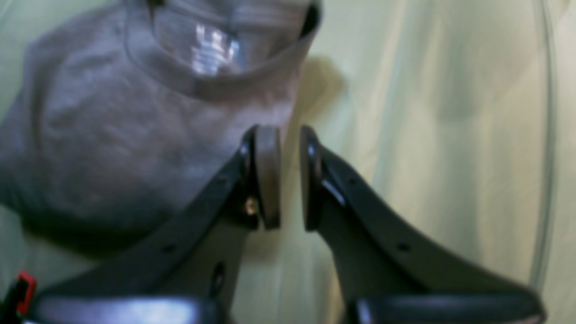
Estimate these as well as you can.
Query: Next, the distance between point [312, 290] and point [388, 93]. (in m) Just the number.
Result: 0.170
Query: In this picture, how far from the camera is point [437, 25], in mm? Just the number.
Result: 234
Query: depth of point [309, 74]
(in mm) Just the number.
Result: 222
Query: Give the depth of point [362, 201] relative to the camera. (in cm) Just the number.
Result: 7.2
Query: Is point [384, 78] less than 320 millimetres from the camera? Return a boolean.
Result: true
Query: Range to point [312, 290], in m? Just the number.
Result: 0.171
